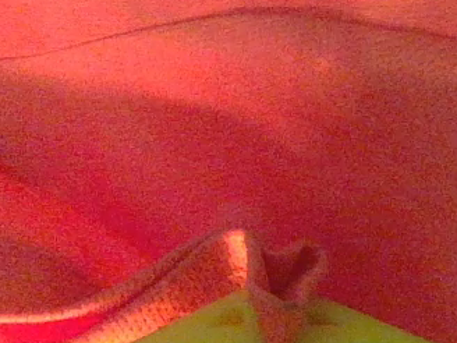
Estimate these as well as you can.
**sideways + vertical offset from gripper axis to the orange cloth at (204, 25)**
Left: 17 mm and up: 35 mm

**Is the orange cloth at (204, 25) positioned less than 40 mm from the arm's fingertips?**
No

